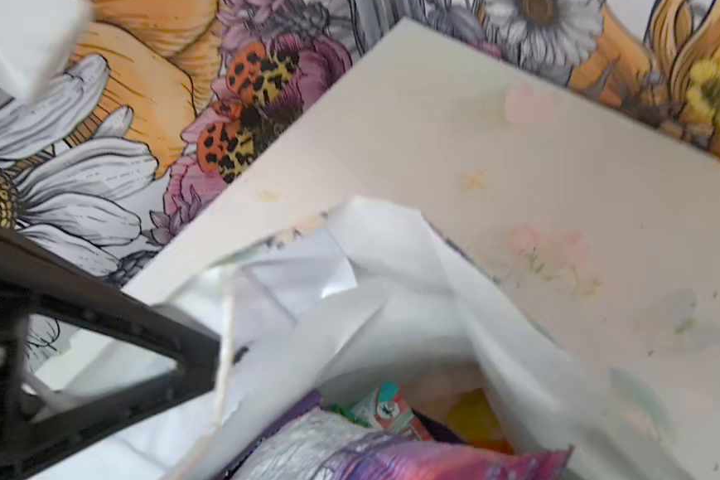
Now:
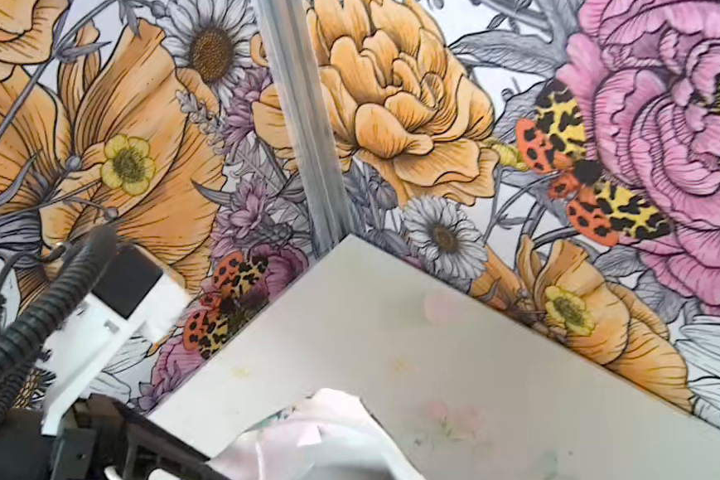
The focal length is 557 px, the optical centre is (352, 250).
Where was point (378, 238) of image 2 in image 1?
[441, 20]
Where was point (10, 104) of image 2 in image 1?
out of view
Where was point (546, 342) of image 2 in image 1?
[680, 147]
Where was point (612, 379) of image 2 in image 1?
out of view
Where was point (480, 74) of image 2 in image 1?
out of view
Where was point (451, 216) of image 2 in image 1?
out of view
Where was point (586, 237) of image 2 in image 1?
out of view
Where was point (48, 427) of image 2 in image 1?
out of view
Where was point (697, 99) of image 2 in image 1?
out of view
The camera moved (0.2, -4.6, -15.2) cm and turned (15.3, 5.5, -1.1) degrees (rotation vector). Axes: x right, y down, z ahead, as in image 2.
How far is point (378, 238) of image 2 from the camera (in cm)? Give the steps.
In image 1: (441, 20)
Lens distortion: small, but non-square pixels can throw off triangulation
Depth ≈ 81.3 cm
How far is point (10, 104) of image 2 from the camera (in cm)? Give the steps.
In image 1: out of view, so can't triangulate
Depth ≈ 48.3 cm
